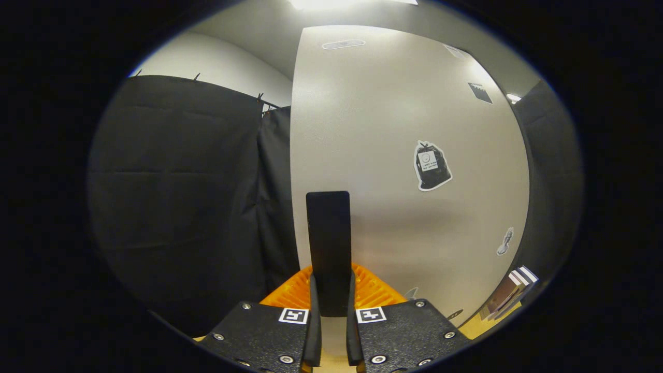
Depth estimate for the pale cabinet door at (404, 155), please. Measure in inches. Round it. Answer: ~6 inches
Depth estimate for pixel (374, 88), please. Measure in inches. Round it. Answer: ~6 inches
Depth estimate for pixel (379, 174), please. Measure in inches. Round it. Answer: ~6 inches
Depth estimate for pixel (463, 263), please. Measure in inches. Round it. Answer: ~5 inches
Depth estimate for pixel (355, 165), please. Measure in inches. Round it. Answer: ~7 inches
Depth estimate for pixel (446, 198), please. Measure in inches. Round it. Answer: ~6 inches
